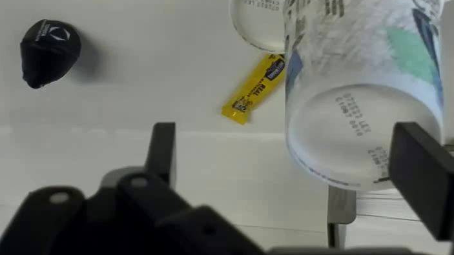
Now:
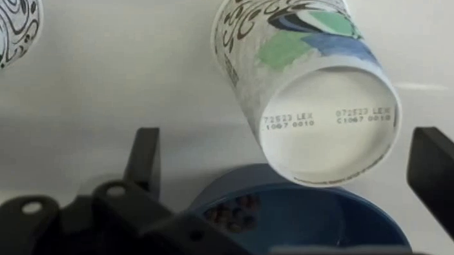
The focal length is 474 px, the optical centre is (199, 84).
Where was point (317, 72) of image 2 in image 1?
out of view
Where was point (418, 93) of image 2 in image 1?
out of view
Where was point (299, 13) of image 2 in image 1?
out of view
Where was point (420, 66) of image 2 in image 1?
out of view
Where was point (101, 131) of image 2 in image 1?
out of view
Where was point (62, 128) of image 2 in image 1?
out of view
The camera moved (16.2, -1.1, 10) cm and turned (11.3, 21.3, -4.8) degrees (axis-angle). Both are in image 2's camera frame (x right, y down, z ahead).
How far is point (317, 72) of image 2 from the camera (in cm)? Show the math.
Match in image 1: out of view, so can't triangulate
Depth ~ 19.0 cm
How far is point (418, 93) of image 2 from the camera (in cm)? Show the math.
Match in image 1: out of view, so can't triangulate
Depth ~ 32.0 cm
